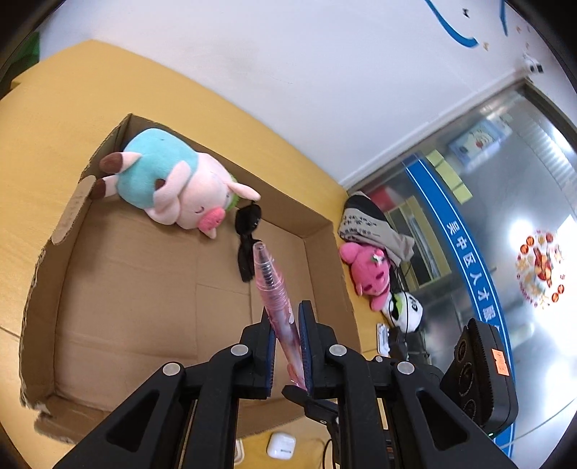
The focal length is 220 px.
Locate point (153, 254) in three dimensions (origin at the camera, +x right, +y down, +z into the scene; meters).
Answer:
(-0.169, 0.006, 0.254)

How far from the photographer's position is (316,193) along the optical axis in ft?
2.58

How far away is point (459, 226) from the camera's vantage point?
740 millimetres

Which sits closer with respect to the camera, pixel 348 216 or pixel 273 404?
pixel 273 404

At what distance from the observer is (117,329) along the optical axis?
0.18m

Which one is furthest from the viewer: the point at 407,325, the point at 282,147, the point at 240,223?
the point at 282,147

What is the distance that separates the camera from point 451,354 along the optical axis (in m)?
0.65

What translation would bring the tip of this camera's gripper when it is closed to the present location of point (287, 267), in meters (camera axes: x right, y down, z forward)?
(0.007, 0.001, 0.318)

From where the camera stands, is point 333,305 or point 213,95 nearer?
point 333,305

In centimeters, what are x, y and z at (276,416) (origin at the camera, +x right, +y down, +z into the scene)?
(-0.9, 20.1, 21.5)

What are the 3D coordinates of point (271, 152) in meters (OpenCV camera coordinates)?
(-0.043, -0.317, 0.678)

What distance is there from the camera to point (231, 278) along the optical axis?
1.096ft

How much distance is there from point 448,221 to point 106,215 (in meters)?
1.11

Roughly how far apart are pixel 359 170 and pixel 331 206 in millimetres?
373

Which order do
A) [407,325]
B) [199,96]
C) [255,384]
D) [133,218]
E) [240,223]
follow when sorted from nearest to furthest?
[255,384] → [133,218] → [240,223] → [199,96] → [407,325]

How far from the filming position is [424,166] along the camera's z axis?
0.90 m

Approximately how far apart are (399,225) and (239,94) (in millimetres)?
901

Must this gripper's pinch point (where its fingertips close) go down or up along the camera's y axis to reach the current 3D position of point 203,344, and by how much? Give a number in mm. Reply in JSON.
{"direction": "down", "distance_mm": 84}

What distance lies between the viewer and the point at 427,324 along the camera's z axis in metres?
0.77

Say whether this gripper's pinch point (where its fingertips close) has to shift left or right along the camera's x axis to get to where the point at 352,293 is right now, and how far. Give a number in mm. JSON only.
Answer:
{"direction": "right", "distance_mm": 200}

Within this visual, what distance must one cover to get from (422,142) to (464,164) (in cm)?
24.8

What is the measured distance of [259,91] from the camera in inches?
25.31

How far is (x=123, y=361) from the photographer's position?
16.7 centimetres

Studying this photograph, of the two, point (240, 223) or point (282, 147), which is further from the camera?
point (282, 147)

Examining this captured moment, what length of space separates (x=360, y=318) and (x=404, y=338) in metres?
0.25

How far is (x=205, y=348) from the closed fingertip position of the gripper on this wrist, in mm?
178

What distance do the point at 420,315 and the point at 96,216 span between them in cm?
94.9
